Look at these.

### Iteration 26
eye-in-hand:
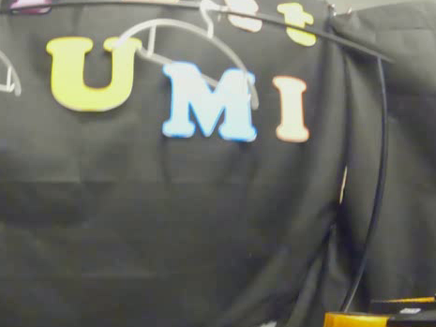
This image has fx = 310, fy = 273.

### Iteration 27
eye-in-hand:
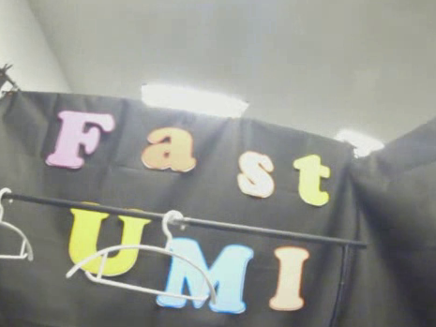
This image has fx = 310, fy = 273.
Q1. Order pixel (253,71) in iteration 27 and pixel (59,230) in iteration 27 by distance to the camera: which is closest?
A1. pixel (59,230) in iteration 27

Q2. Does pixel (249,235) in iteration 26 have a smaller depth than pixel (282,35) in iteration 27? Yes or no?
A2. yes

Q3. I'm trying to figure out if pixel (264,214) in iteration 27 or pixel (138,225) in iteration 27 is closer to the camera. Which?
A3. pixel (138,225) in iteration 27

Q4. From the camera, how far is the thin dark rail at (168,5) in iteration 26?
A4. around 518 mm

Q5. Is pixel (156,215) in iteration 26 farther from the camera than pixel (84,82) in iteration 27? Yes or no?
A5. no

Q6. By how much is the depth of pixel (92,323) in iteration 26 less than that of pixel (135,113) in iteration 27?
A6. 507 mm

